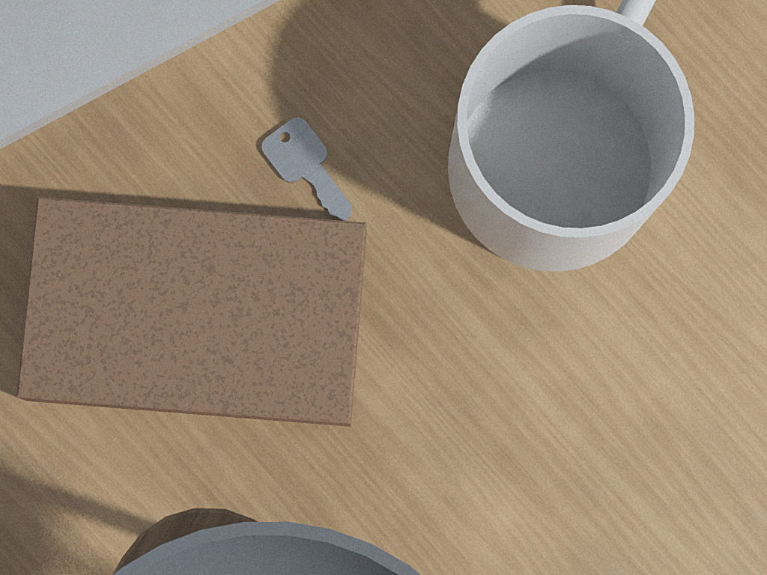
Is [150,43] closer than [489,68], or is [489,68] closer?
[489,68]

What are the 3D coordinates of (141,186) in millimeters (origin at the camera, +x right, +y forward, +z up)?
(-88, 681, 37)

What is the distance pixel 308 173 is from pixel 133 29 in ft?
0.269

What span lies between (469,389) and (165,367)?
10.9 centimetres

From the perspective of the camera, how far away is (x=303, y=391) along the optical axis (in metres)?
0.651

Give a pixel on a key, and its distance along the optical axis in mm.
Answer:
[305,164], 679 mm

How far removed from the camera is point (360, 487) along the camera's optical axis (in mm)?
667

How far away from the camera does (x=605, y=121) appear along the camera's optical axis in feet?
2.233

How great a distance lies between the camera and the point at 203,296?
65.5cm

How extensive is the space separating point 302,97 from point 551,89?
0.300 feet

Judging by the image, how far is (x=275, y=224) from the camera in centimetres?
65.8

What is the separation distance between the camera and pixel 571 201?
67.7cm

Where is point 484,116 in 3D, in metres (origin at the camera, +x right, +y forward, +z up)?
(0.037, 0.681, 0.062)

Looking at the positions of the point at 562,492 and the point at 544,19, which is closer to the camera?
the point at 544,19

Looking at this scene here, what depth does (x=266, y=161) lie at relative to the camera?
68.2 cm

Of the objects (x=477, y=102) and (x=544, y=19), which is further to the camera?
(x=477, y=102)

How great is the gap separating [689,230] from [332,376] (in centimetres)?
14.2

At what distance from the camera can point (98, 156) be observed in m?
0.682
